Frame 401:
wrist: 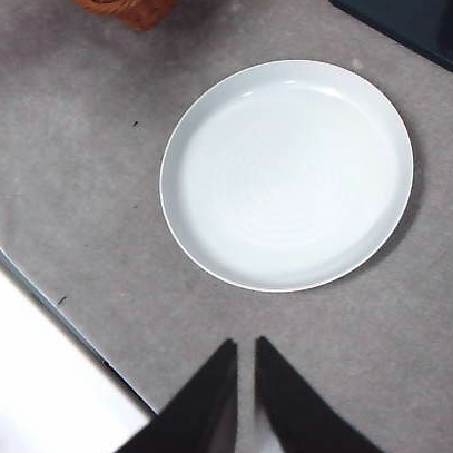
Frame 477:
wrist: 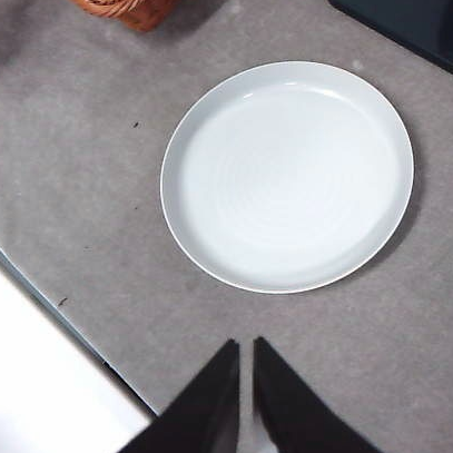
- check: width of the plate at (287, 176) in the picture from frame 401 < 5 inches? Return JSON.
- {"estimate": false}
